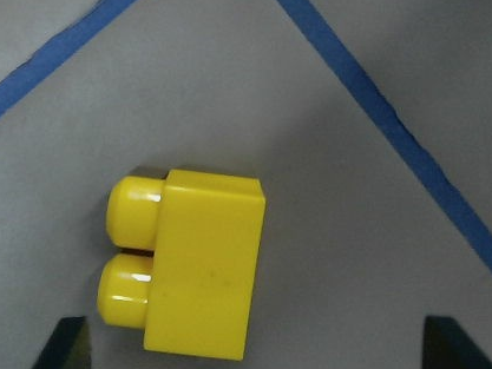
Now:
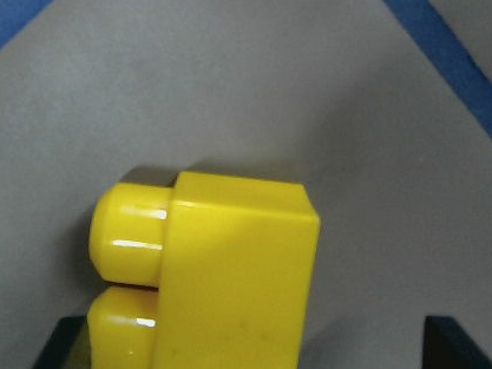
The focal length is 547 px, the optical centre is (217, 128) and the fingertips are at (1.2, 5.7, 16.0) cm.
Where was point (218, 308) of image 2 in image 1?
[194, 263]
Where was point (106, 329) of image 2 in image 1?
[115, 282]
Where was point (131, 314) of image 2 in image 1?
[134, 271]
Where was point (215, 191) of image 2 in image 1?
[195, 181]
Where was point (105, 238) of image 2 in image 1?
[117, 214]
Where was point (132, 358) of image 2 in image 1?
[134, 304]
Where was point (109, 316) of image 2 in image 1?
[117, 273]
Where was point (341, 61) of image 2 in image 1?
[287, 92]
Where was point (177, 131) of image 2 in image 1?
[169, 140]
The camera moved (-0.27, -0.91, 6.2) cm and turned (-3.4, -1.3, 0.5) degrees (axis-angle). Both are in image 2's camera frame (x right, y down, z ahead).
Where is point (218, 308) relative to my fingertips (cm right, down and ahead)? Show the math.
In image 1: (194, 263)
Lens distortion: small
With the camera's turn undone = (194, 263) rotated by (3.4, 1.3, -0.5) degrees = (208, 229)
Shift in y = 229 − 308 = -79 px
Pixels from centre = 229 − 128 = 101 px
Depth = (focal length × move down − pixels from centre × move ahead) / shift = (547 × (-0.91) − 101 × 6.2) / (-79) = (-497.77 − 626.2) / (-79) = -1123.97 / (-79) = 14.2 cm
Right of the camera = (x − centre x) × depth / focal length = (218 − 217) × 14.2 / 547 = 0.0 cm
Down from the camera = (y − centre y) × depth / focal length = (308 − 128) × 14.2 / 547 = 4.7 cm
Offset = (right, down, depth) − fingertips = (0.0, 4.7, 14.2) − (1.2, 5.7, 16.0) = (-1.2, -1.0, -1.8) cm
If I closed now, would that point be between the fingertips? maybe
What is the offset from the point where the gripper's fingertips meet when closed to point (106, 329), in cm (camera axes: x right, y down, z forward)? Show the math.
In image 1: (115, 282)
Lens distortion: small
With the camera's turn undone = (115, 282) rotated by (3.4, 1.3, -0.5) degrees = (130, 248)
Shift in y = 248 − 329 = -81 px
Pixels from centre = 248 − 128 = 120 px
Depth = (focal length × move down − pixels from centre × move ahead) / shift = (547 × (-0.91) − 120 × 6.2) / (-81) = (-497.77 − 744) / (-81) = -1241.77 / (-81) = 15.3 cm
Right of the camera = (x − centre x) × depth / focal length = (106 − 217) × 15.3 / 547 = -3.1 cm
Down from the camera = (y − centre y) × depth / focal length = (329 − 128) × 15.3 / 547 = 5.6 cm
Offset = (right, down, depth) − fingertips = (-3.1, 5.6, 15.3) − (1.2, 5.7, 16.0) = (-4.3, -0.1, -0.7) cm
If I closed now, would that point be between the fingertips? maybe
